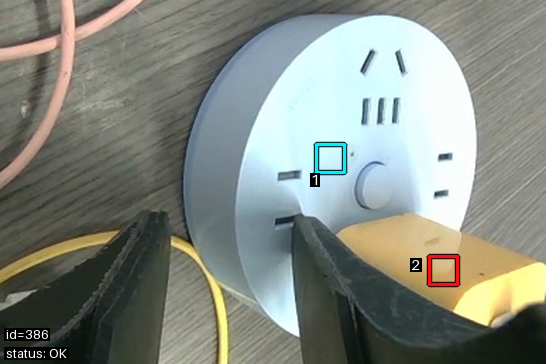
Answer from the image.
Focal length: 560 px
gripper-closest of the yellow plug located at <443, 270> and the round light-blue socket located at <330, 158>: round light-blue socket
